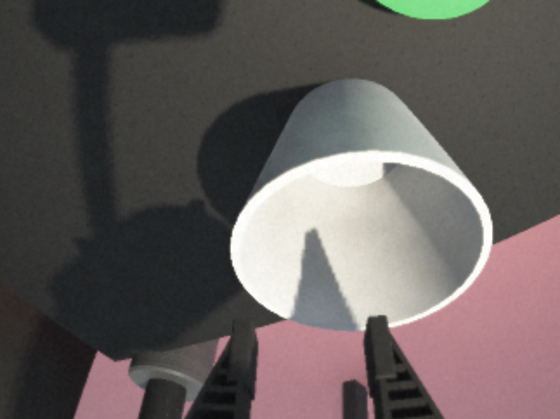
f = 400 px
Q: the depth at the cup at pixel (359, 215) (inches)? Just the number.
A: 7.6
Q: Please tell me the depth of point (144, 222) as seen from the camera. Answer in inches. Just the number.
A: 9.6
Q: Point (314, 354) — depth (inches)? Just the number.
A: 67.3
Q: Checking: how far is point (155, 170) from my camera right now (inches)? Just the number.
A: 8.5
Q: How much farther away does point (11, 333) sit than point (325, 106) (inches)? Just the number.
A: 9.1
